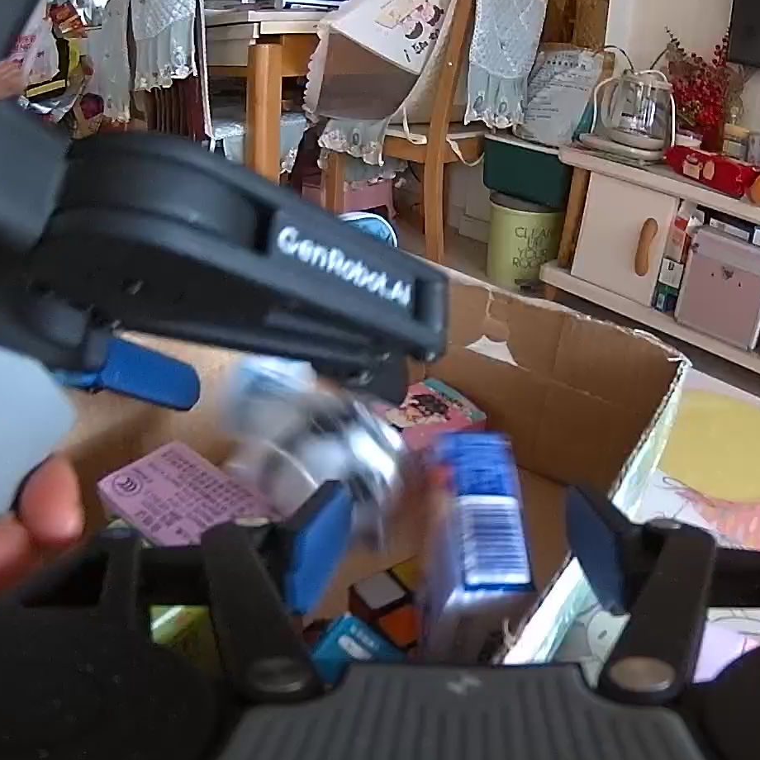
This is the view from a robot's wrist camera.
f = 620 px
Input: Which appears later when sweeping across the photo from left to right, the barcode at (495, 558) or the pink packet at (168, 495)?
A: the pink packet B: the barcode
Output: B
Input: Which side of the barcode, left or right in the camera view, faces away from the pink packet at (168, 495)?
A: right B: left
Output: A
